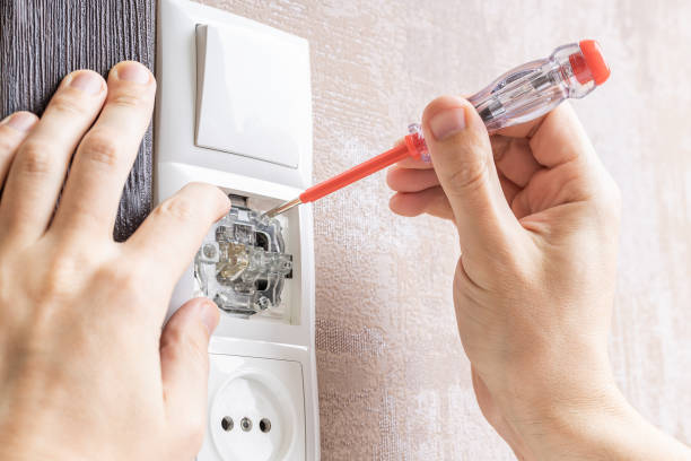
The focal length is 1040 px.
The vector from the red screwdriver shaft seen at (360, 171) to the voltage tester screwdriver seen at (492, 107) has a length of 0.07 m.
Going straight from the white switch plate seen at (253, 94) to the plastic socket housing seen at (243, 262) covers 0.08 m.
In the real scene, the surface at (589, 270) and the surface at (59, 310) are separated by 0.24 m, point to point.
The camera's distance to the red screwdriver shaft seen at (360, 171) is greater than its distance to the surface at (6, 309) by 0.08 m.
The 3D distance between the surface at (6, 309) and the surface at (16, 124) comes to 0.09 m.
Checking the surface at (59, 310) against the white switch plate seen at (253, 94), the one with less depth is the surface at (59, 310).
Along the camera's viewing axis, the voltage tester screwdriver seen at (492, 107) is 0.48 m out.
